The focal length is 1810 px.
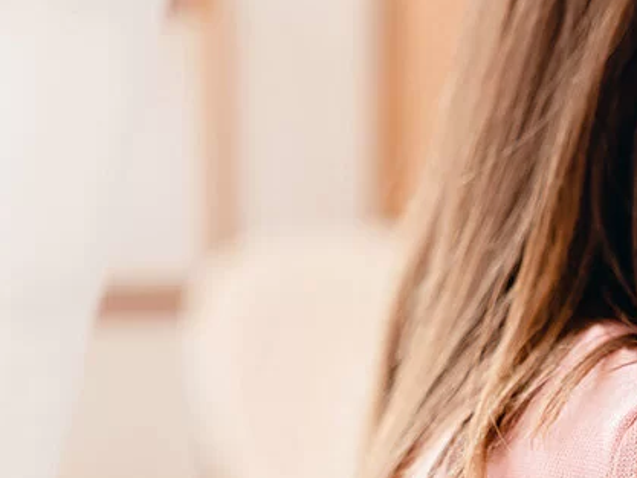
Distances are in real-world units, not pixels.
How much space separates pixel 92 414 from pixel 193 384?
0.44m

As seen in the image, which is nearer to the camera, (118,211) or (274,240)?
(118,211)

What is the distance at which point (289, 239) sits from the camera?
2.38 meters

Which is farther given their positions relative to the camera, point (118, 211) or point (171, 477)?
point (171, 477)

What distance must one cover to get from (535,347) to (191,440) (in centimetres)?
213

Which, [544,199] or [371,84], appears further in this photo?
[371,84]

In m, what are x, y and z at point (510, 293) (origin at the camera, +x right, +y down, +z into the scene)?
(0.08, 0.02, 0.80)

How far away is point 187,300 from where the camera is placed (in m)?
2.81

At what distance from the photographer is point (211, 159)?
2686 mm

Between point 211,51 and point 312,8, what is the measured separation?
6.3 inches

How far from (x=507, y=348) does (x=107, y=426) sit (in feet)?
7.00

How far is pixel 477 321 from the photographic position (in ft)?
2.72

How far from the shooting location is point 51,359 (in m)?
0.80

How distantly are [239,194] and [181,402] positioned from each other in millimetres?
348

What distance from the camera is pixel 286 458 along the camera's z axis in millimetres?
2226

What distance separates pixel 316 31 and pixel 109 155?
1895 mm

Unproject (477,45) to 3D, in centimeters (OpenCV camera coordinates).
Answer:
(8, -10, 89)

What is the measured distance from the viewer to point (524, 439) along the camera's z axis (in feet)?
2.28

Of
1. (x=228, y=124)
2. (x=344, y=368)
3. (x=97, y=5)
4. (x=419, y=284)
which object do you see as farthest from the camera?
(x=228, y=124)

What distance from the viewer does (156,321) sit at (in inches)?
112

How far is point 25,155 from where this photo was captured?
78 centimetres

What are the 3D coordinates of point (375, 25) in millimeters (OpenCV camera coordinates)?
(83, -312, 2674)

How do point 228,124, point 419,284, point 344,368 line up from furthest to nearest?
point 228,124 → point 344,368 → point 419,284
